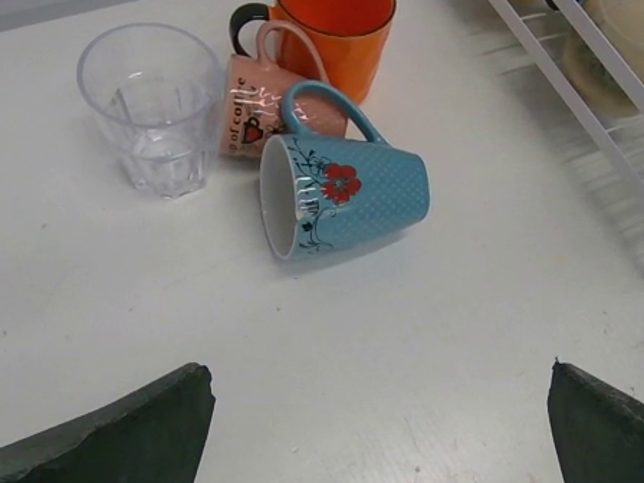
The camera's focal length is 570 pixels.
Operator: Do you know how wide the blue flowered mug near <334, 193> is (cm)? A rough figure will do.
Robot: 10
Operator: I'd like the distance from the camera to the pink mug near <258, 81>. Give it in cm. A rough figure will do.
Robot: 38
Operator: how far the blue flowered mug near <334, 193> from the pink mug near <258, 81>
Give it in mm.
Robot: 104
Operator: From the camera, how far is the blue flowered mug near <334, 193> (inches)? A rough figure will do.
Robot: 14
